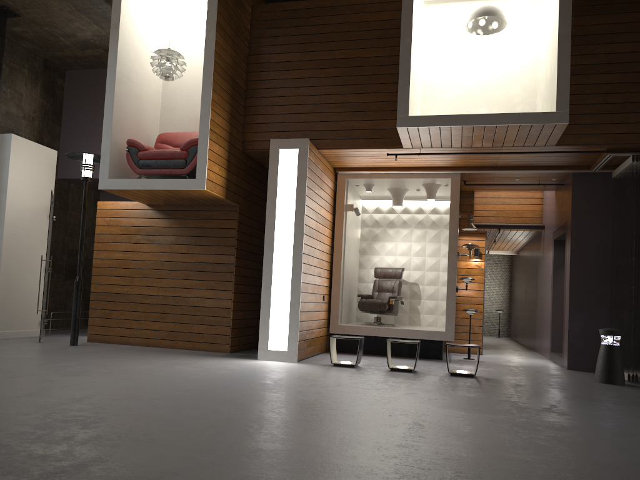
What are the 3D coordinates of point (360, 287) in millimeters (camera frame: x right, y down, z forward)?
(798, 380, 10792)

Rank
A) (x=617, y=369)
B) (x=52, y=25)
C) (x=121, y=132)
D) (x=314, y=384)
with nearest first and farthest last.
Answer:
(x=314, y=384) → (x=617, y=369) → (x=121, y=132) → (x=52, y=25)

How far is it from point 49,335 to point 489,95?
8.26 metres

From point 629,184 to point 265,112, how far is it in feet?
17.1

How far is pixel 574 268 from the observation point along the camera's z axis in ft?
27.8

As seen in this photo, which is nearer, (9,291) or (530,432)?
(530,432)

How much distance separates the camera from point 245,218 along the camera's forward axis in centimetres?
866

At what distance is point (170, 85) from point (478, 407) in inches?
270

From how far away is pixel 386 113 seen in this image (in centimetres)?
792

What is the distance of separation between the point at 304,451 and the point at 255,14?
7363 millimetres

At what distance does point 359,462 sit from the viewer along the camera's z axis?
118 inches

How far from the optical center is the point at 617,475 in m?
2.99

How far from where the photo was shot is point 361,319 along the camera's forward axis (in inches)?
423

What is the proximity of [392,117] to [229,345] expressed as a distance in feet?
13.4

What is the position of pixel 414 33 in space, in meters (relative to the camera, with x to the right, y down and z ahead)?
(1.25, -3.08, 7.29)

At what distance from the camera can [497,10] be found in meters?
7.22

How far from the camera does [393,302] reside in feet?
31.5

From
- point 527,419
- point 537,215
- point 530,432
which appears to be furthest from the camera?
point 537,215

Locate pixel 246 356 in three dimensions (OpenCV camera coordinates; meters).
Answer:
(-1.04, 1.26, 7.85)

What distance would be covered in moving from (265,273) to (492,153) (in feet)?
11.6

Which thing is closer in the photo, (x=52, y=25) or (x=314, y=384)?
(x=314, y=384)

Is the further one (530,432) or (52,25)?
(52,25)

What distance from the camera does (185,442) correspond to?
3.19m
